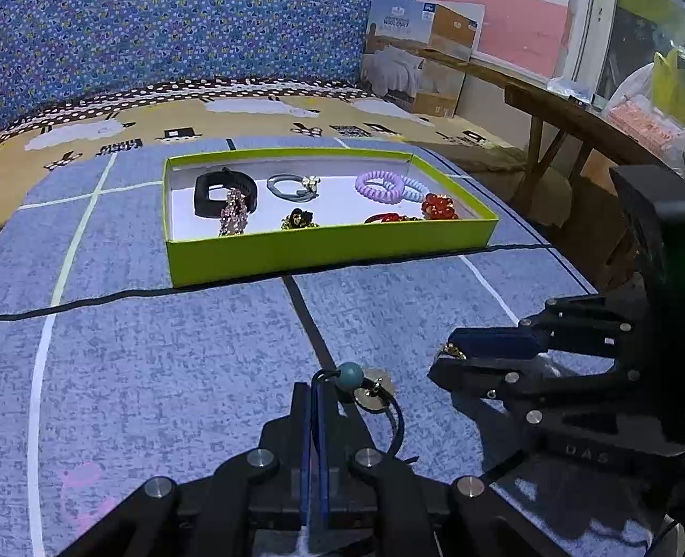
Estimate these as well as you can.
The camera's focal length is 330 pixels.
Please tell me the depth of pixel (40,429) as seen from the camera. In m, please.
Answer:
0.093 meters.
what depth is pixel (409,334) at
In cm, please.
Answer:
19.4 centimeters.
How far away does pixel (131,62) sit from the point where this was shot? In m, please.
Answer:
0.885 meters.
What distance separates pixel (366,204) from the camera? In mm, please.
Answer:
312 millimeters.
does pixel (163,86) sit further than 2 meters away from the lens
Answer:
No.
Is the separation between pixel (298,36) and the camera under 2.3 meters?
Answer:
Yes.
